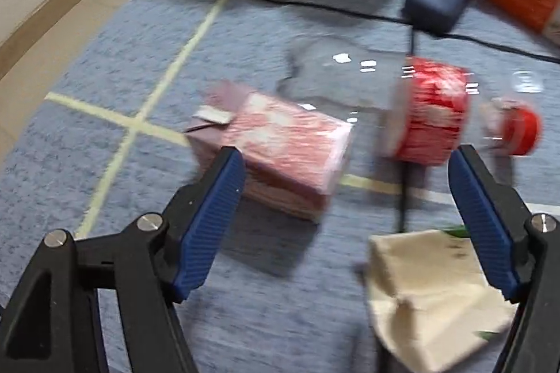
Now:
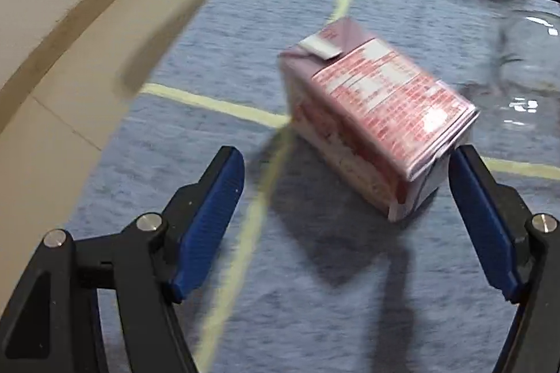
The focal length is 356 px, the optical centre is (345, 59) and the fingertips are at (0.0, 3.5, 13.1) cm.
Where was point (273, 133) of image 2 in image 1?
[122, 130]
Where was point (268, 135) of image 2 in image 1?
[118, 131]
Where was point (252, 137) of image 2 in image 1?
[108, 133]
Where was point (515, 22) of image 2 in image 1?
[308, 45]
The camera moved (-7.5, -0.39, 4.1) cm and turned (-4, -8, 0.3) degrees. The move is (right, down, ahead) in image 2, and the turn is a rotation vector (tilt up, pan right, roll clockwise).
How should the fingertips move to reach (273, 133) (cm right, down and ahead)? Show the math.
Match in image 1: (122, 130)
Lens distortion: too large to triangulate
Estimated depth ≈ 16.4 cm
Right of the camera = (x - centre x) × depth / focal length = (273 - 345) × 16.4 / 356 = -3.3 cm
Down from the camera = (y - centre y) × depth / focal length = (133 - 59) × 16.4 / 356 = 3.4 cm
From the fingertips = (right, down, depth) - fingertips = (-3.3, 3.4, 16.4) - (0.0, 3.5, 13.1) = (-3.3, -0.1, 3.3) cm
Between the fingers? no
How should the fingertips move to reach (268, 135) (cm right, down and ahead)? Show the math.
Match in image 1: (118, 131)
Lens distortion: too large to triangulate
Estimated depth ≈ 16.3 cm
Right of the camera = (x - centre x) × depth / focal length = (268 - 345) × 16.3 / 356 = -3.5 cm
Down from the camera = (y - centre y) × depth / focal length = (135 - 59) × 16.3 / 356 = 3.5 cm
From the fingertips = (right, down, depth) - fingertips = (-3.5, 3.5, 16.3) - (0.0, 3.5, 13.1) = (-3.5, 0.0, 3.2) cm
Between the fingers? no
